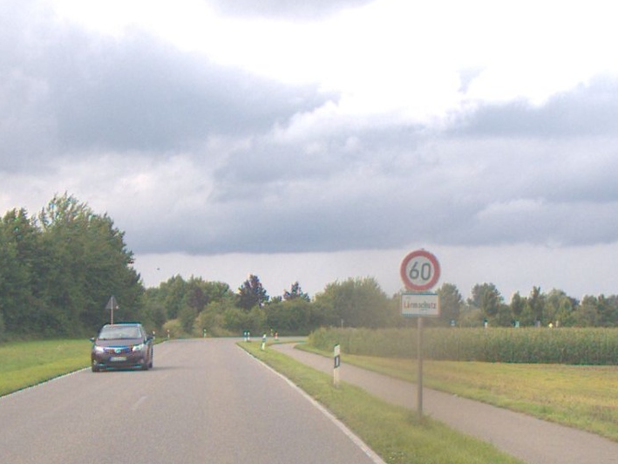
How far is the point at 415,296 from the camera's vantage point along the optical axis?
21.1 m

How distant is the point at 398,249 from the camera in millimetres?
20905

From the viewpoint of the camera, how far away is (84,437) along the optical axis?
57.9 ft

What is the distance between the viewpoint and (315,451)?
632 inches

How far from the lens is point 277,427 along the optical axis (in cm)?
1943

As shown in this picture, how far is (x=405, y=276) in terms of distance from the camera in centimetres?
2106

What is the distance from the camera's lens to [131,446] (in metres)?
16.3

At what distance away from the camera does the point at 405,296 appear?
21094mm

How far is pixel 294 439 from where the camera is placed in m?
17.5

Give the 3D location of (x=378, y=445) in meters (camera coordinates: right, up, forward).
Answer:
(0.81, -2.36, 16.33)

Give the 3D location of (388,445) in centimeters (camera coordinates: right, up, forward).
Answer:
(91, -233, 1609)
